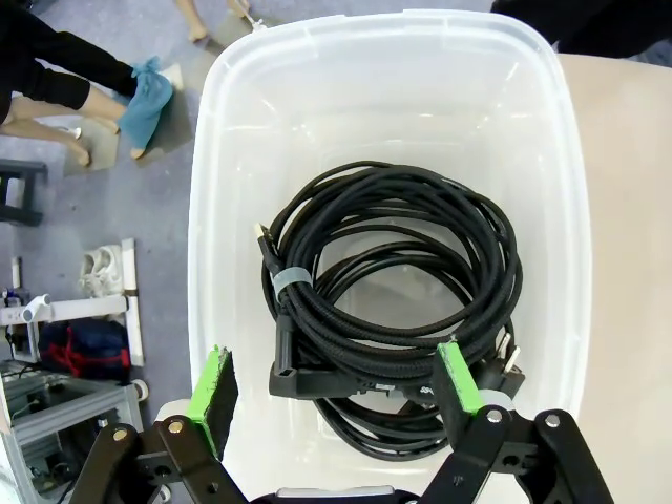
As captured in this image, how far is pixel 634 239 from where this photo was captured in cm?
25.3

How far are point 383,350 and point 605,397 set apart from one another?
9.04 inches

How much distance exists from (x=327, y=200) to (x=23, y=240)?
211.4 cm

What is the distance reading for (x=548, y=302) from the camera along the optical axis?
192mm

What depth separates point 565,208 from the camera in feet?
0.56

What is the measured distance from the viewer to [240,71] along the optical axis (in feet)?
0.70

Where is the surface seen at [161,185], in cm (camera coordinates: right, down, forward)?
(-66.7, -28.9, 135.2)

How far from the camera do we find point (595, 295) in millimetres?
261

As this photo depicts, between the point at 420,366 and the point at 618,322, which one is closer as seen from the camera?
the point at 420,366

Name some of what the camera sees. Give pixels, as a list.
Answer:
- clear plastic bin (219,135)
- cables (389,305)

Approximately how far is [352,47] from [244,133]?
9.0cm

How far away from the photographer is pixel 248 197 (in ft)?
0.81

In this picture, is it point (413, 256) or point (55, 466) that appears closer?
point (413, 256)

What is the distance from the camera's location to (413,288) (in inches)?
11.41

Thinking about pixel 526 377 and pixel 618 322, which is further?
pixel 618 322

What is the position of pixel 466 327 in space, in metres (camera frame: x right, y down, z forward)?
(0.075, 0.038, 0.204)

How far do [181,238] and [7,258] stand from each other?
1316 mm

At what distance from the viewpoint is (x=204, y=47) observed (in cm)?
132.7
